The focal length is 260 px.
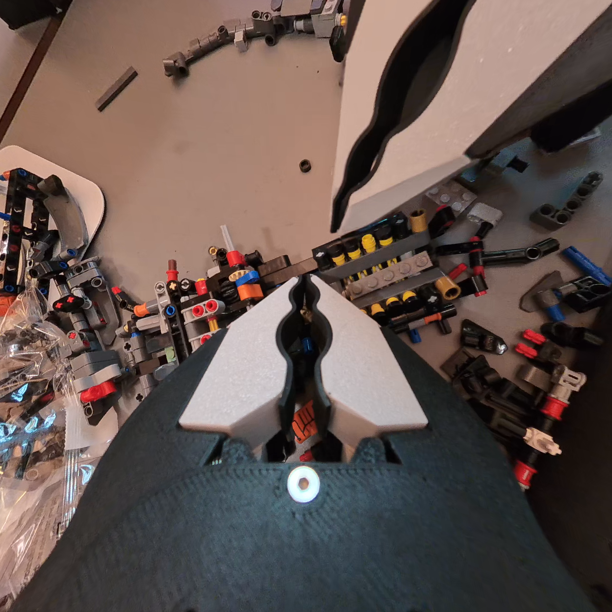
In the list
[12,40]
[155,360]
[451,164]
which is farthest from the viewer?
[12,40]

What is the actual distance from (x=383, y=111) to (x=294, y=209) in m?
0.090

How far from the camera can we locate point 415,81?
9.4 cm

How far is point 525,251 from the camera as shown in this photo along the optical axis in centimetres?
13.1

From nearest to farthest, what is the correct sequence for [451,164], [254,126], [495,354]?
[451,164] < [495,354] < [254,126]

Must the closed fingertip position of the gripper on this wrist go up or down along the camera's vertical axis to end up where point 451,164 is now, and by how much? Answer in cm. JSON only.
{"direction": "up", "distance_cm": 2.9}

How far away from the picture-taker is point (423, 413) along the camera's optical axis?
0.066 metres

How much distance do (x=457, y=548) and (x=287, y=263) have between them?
0.444 feet

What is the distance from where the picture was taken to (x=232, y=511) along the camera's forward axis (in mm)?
46

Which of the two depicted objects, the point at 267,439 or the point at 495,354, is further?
the point at 495,354

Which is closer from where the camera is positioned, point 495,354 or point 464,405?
point 464,405

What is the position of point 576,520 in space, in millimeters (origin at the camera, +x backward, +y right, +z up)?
(-104, 110, -87)

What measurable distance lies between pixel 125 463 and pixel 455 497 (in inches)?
2.66

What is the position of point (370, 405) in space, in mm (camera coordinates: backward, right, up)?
(-68, 17, -26)

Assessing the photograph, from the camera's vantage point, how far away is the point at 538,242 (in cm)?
13.6

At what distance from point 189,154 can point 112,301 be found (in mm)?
128

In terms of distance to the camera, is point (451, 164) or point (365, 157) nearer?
point (451, 164)

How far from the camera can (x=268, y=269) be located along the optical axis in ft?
0.511

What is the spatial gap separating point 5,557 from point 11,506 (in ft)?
0.152

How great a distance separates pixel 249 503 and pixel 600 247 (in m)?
0.191

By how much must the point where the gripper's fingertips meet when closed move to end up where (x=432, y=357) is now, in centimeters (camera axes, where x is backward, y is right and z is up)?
(1.0, 7.0, -4.4)

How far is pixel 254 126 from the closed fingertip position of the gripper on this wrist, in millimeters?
129

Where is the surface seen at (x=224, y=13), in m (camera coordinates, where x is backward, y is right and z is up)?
(-0.210, -0.067, 0.240)

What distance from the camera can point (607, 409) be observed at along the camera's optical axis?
107 millimetres

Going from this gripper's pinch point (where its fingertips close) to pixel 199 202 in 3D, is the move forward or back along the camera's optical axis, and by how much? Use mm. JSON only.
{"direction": "forward", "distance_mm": 41}

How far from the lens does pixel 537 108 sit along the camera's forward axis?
0.203ft

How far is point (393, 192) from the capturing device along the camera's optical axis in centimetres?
9.7
